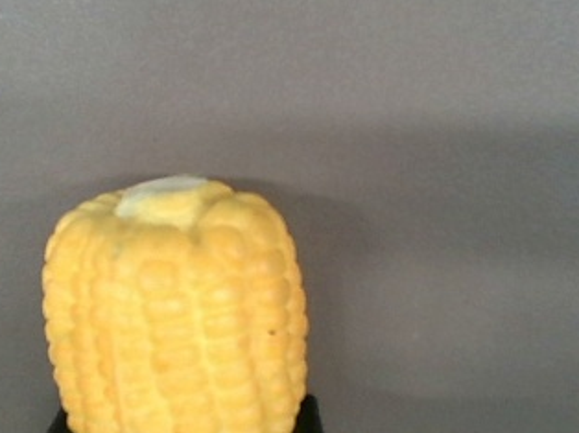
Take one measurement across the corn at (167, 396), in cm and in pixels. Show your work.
Physical size ~ 4.5 cm
Edges: (59, 396), (303, 396)
Apparent size = 303 - 59 = 244 px
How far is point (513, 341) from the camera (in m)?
0.16
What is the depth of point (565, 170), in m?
0.16
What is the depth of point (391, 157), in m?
0.16
